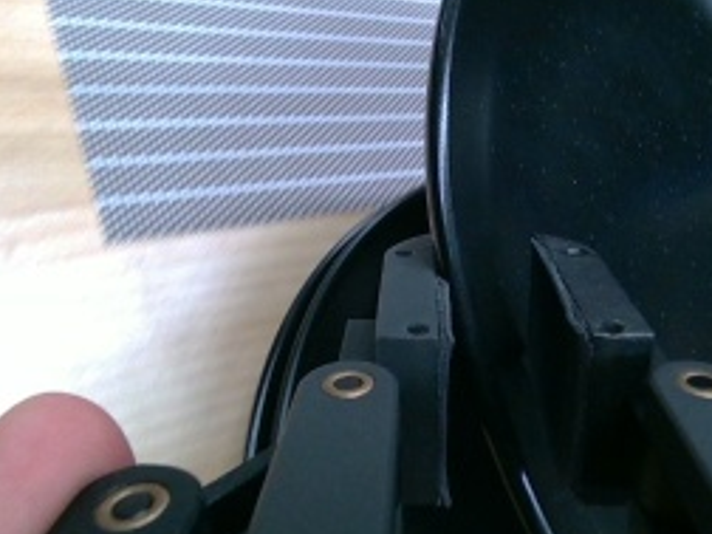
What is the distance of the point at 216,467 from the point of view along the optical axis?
16.6 centimetres

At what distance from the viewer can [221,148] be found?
205mm

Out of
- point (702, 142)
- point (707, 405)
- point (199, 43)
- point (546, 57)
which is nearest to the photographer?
point (707, 405)

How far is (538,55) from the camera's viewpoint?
157mm

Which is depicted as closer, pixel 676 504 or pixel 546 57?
pixel 676 504

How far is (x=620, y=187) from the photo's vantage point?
16.5cm

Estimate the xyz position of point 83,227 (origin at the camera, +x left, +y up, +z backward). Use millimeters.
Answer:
(73, 11, -177)

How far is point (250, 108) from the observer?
21.6 centimetres

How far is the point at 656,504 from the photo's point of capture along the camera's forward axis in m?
0.07

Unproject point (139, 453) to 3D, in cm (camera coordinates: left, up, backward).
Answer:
(5.3, -4.6, -16.1)

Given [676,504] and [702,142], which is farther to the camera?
[702,142]

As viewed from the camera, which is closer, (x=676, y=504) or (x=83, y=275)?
(x=676, y=504)

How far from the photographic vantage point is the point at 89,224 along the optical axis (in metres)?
0.18

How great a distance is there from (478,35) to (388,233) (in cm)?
5.7

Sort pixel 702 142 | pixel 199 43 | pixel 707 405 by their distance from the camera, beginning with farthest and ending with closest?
pixel 199 43 → pixel 702 142 → pixel 707 405

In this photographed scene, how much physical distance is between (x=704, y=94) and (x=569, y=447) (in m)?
0.16

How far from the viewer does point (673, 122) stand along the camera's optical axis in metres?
0.18

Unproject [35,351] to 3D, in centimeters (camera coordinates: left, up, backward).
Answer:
(7.8, -2.1, -16.1)

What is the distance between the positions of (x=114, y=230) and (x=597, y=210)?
0.13 meters

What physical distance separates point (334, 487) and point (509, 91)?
0.12 m

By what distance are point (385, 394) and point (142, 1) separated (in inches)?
7.67

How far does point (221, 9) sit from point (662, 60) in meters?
0.15

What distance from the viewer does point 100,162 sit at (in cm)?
18.7
